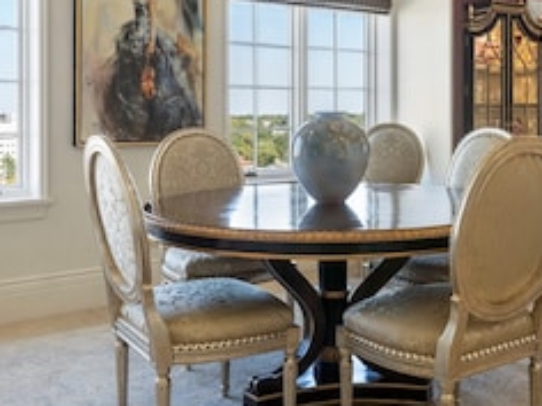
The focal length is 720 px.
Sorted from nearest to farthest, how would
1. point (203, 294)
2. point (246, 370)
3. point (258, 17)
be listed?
point (203, 294) → point (246, 370) → point (258, 17)

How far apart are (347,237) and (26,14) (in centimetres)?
278

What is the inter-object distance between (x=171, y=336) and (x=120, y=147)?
226cm

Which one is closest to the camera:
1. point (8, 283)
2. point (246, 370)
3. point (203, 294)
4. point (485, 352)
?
point (485, 352)

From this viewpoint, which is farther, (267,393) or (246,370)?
(246,370)

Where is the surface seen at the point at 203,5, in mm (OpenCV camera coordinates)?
(-437, -1309, 4667)

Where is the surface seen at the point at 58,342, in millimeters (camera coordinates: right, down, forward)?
(-1055, 685, 3883)

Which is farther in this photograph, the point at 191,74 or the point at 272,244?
the point at 191,74

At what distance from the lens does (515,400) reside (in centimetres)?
293

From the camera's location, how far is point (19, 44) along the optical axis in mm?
4272

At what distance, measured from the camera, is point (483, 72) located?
17.8 feet

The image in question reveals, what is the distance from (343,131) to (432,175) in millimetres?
2848

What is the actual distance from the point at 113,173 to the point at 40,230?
6.74ft

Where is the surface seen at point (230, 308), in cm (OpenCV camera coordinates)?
(-13, 36, 261)

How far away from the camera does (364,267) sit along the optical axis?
15.4ft

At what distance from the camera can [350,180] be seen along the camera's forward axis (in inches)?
118

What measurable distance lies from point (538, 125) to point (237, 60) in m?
2.76

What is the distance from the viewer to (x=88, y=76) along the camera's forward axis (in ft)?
14.2

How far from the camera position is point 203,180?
3.74 m

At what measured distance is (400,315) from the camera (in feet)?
8.06

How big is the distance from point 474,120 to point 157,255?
2.65m

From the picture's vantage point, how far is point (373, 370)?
3.10 meters

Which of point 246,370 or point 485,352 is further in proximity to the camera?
point 246,370
